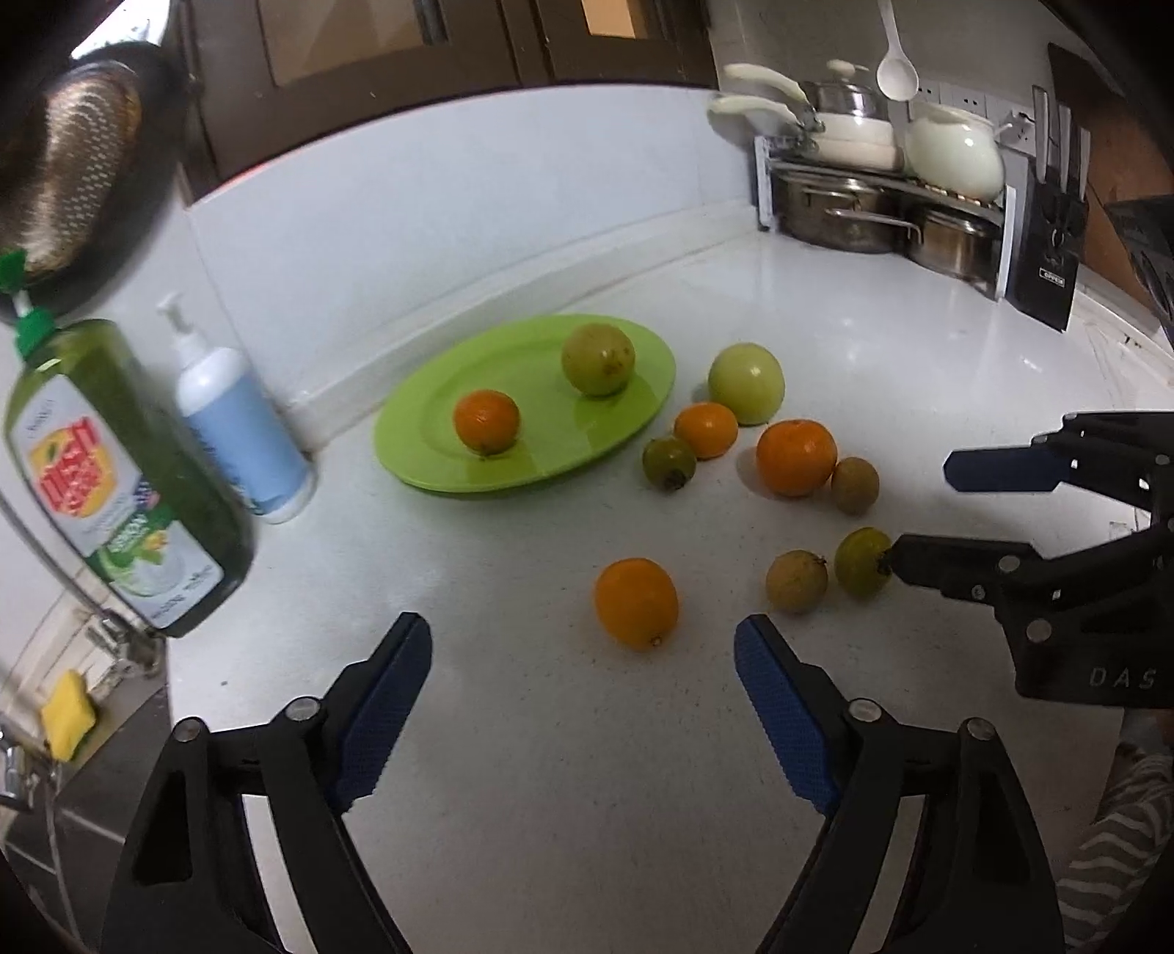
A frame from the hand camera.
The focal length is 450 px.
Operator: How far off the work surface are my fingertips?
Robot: 5.7cm
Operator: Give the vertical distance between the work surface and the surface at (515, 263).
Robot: 6.3cm
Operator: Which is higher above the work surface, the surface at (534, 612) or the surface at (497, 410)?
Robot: The surface at (497, 410)
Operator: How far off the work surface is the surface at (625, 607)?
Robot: 2.7cm
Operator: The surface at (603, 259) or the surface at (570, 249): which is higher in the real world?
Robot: The surface at (570, 249)
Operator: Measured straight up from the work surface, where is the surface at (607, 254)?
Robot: 4.0cm
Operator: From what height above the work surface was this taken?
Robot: 17.2cm
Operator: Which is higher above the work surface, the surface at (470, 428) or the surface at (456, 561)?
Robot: The surface at (470, 428)
